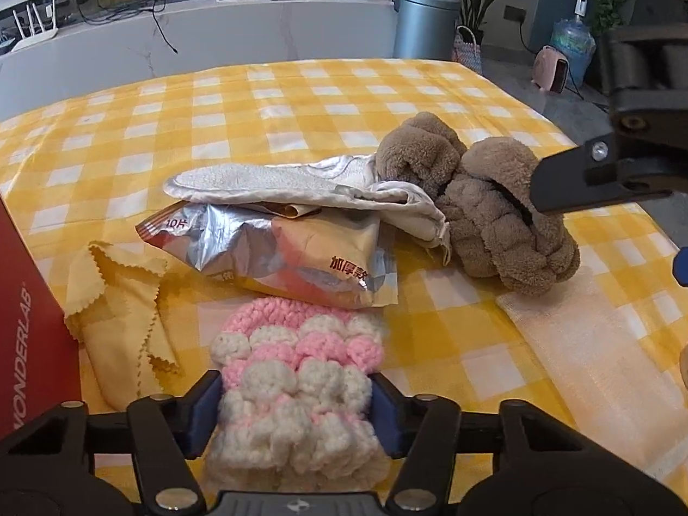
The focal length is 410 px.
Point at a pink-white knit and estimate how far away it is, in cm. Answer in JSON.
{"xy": [296, 363], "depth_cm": 13.4}
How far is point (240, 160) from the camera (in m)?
0.30
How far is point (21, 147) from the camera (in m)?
0.33
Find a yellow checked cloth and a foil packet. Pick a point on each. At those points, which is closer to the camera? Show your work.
Yellow checked cloth: pixel (79, 170), depth ≈ 29.8 cm
Foil packet: pixel (327, 256), depth ≈ 16.7 cm
Compare the depths: 16.7 < 29.8
Closer: foil packet
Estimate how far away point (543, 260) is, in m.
0.18
